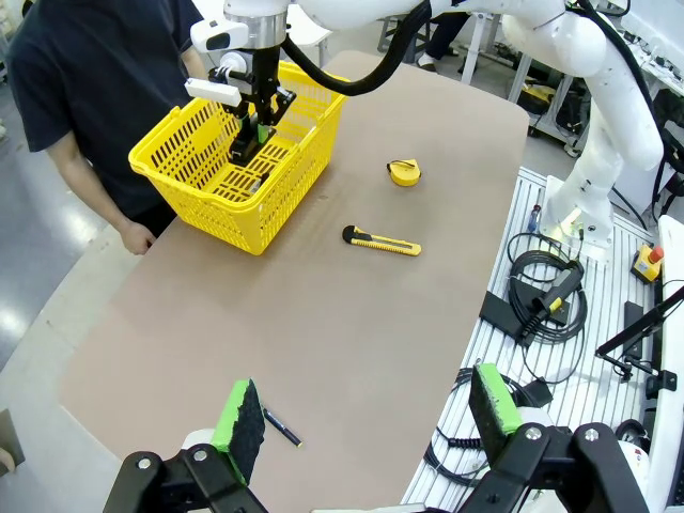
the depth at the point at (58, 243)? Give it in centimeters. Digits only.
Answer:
171.4
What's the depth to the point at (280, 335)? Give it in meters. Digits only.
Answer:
0.608
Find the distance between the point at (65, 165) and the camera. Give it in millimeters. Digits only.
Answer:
667
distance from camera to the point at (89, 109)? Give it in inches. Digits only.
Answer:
24.4
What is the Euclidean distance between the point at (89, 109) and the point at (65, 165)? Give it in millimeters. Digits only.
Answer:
139
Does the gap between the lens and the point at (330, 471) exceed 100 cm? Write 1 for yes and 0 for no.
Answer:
0
